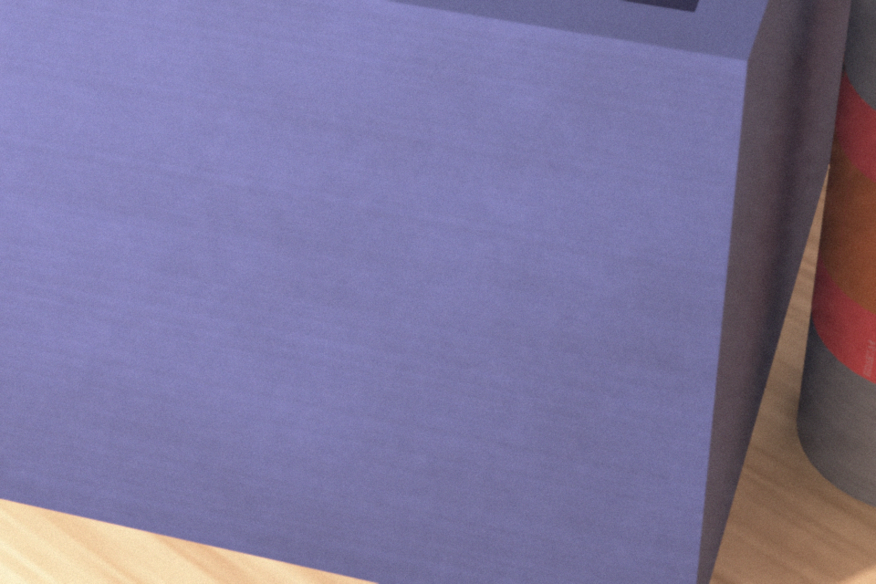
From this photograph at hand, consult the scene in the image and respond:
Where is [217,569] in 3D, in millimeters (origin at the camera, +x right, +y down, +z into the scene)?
(-53, 67, 573)

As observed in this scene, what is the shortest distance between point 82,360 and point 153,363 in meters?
0.02

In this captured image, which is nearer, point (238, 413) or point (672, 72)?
point (672, 72)

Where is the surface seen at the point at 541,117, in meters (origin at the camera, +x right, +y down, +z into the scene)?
(0.020, -0.034, 0.463)

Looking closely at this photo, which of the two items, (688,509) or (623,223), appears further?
(688,509)

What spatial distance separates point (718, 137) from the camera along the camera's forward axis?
17.85 inches

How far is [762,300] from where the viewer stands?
564 mm

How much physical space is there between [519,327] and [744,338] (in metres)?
0.06

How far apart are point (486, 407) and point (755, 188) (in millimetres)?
77

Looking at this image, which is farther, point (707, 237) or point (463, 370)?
point (463, 370)

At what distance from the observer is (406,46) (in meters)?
0.46

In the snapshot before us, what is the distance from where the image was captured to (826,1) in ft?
1.90

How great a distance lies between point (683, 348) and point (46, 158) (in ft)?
0.47

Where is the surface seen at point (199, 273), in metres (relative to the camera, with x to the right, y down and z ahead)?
(-0.052, -0.004, 0.519)

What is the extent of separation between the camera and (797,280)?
2.138ft

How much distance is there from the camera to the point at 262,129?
48.6 cm

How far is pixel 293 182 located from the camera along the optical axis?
0.49 m

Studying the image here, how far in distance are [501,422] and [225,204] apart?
0.256ft

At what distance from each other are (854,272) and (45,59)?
7.59 inches

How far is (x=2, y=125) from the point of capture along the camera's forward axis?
1.665ft

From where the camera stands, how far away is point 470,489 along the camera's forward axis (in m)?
0.54
